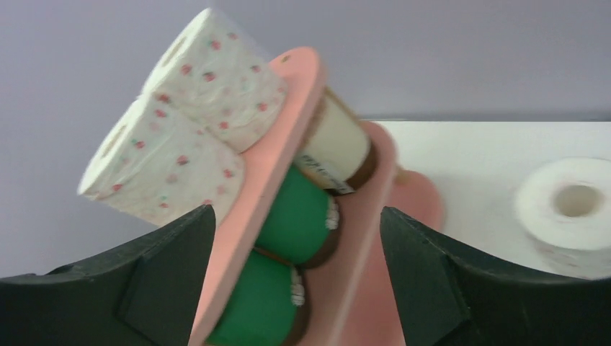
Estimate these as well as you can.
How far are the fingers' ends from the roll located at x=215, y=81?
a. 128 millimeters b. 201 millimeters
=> b
